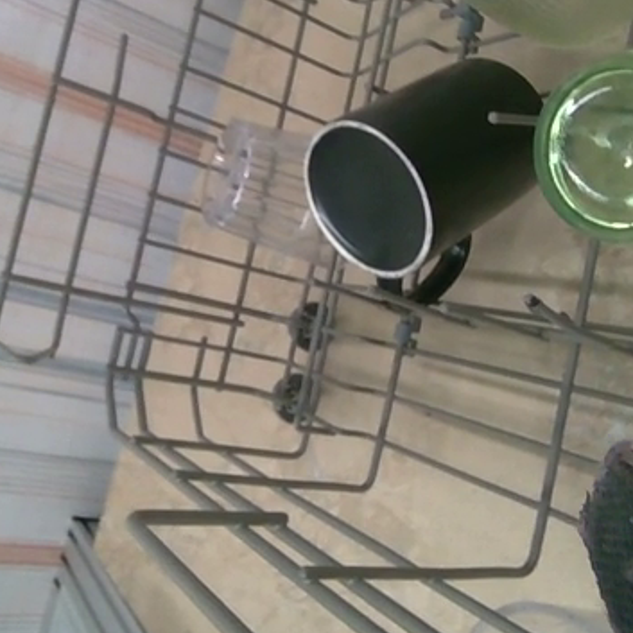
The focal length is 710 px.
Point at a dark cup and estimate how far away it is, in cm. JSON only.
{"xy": [406, 174], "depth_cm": 30.6}
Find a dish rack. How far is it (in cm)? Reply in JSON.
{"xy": [259, 454], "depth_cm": 45.1}
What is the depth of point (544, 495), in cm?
32.4
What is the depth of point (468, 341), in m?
0.407
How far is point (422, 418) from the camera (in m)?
0.422
